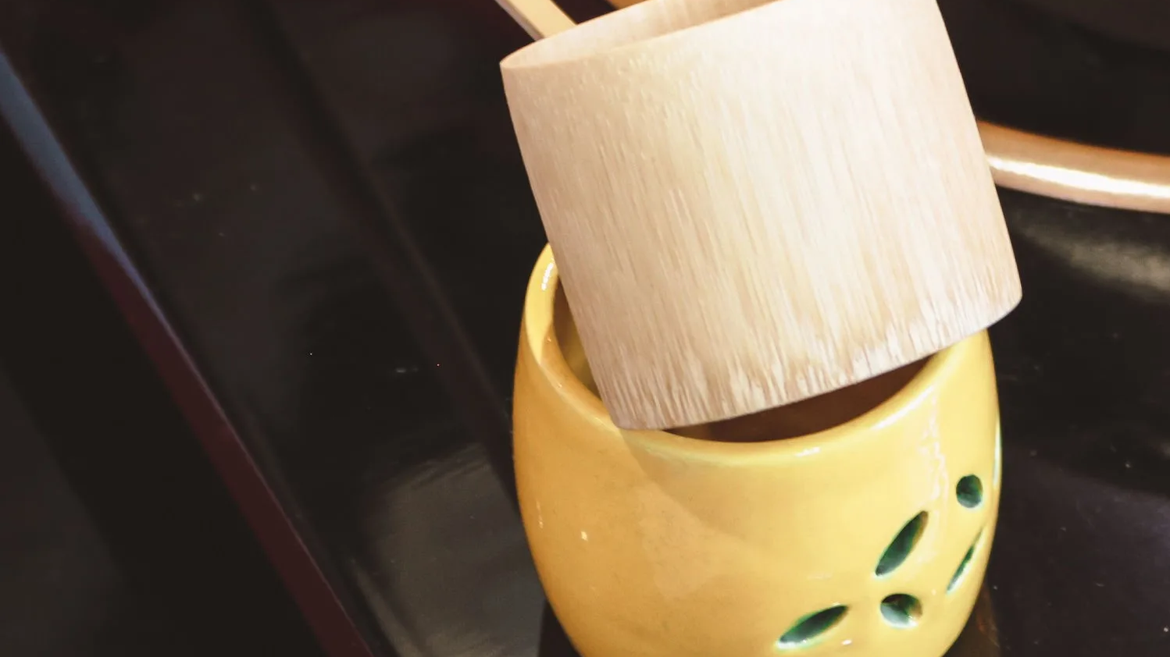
> Measure the yellow ceramic vessel at (758, 538) to the bamboo ladle cup at (761, 186), straight line. I need it in centimeters.
5.2
